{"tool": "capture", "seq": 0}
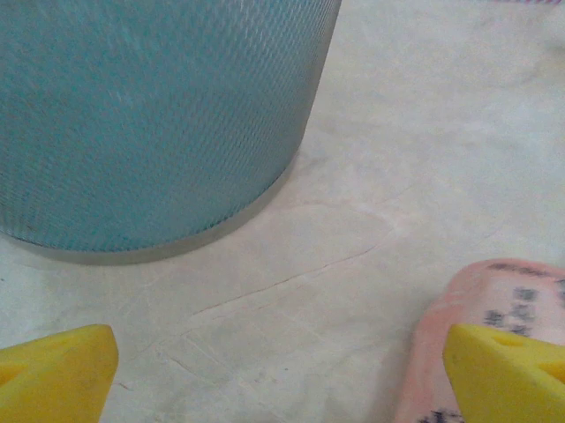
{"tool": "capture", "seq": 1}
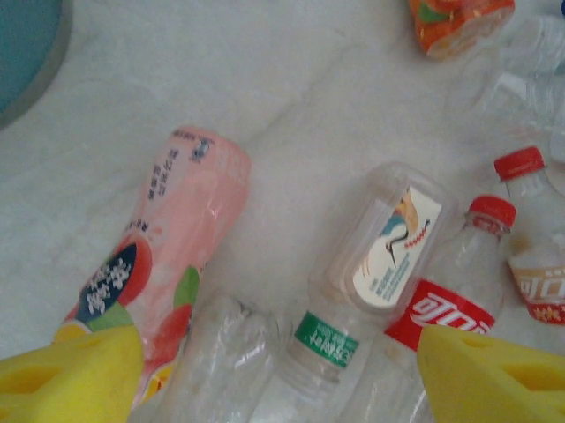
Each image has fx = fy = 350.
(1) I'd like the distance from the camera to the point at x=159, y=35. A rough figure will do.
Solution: 26 centimeters
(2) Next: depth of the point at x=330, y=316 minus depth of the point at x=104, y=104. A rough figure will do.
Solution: -4 centimeters
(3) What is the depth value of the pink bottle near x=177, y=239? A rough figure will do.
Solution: 20 centimeters
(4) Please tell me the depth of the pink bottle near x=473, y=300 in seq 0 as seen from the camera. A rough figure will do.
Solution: 13 centimeters
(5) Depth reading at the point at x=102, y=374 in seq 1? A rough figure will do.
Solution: 7 centimeters
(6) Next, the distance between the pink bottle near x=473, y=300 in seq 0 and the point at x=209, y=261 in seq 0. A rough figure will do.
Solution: 12 centimeters
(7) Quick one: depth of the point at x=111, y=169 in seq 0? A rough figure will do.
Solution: 12 centimeters
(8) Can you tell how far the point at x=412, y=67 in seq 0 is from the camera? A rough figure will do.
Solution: 29 centimeters
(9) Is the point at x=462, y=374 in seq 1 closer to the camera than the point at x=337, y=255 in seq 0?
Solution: Yes
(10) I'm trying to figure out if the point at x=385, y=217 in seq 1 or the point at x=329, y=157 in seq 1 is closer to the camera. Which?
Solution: The point at x=385, y=217 in seq 1
